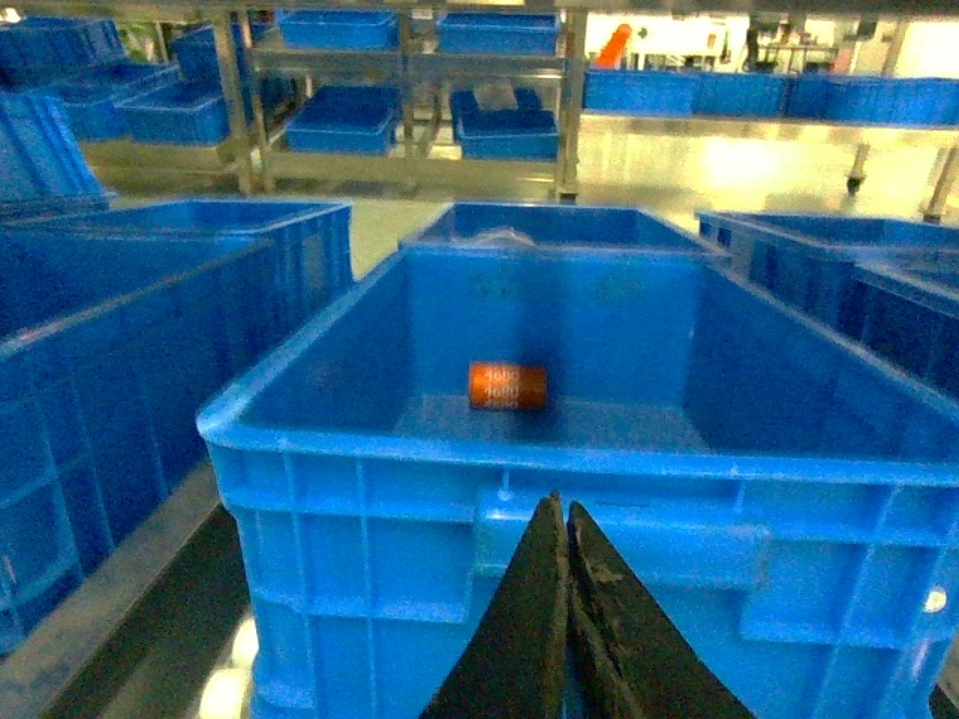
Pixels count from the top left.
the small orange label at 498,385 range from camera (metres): 0.61
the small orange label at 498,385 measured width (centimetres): 4
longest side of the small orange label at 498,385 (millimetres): 77
